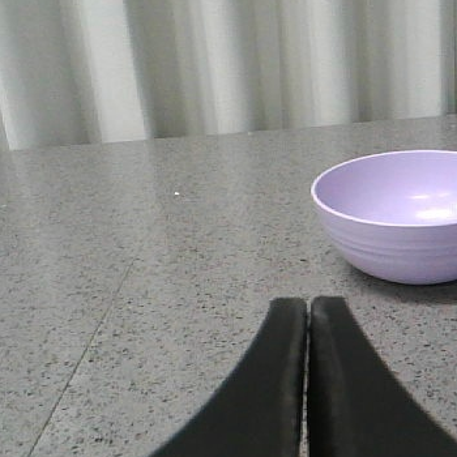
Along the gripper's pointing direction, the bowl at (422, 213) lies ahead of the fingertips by 0.32 meters.
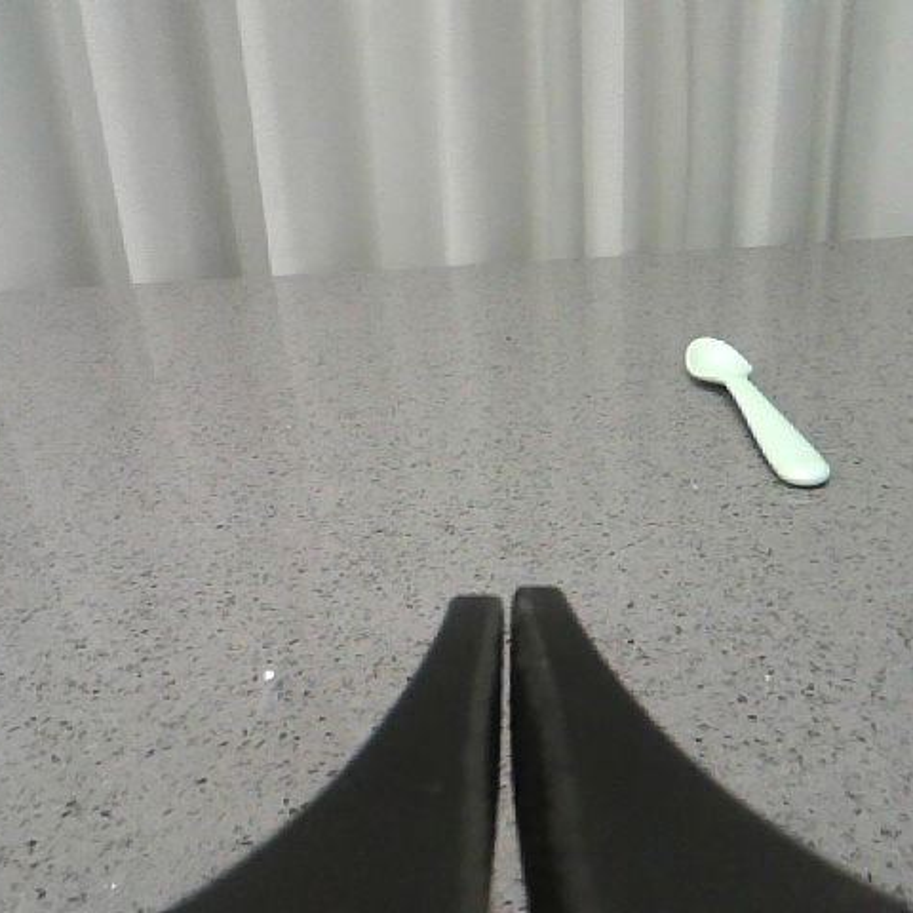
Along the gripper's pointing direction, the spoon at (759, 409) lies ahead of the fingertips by 0.32 meters.
